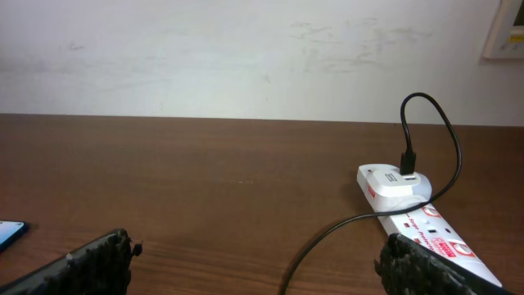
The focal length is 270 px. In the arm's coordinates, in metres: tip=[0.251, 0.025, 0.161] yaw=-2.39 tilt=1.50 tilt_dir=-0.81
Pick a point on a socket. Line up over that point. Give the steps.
Socket: at (432, 230)
Where the gripper would land: below the picture
Offset right in the picture ≈ 0.180 m
Offset up in the picture ≈ 0.145 m
Picture right, in the arm's axes = (cos(yaw), sin(yaw)) = (cos(-2.39), sin(-2.39)) = (-0.731, -0.683)
Picture up, in the arm's axes = (-sin(yaw), cos(yaw)) = (0.683, -0.731)
Move = offset right · picture right + offset up · picture up = 0.180 · (-0.731, -0.683) + 0.145 · (0.683, -0.731) = (-0.033, -0.229) m
Goal = tip + move = (0.251, 0.025) + (-0.033, -0.229) = (0.218, -0.204) m
Length of the move = √((-0.033)² + (-0.229)²) = 0.231 m
Lined up before moving (within 0.02 m)? 0.231 ≥ 0.02, so no
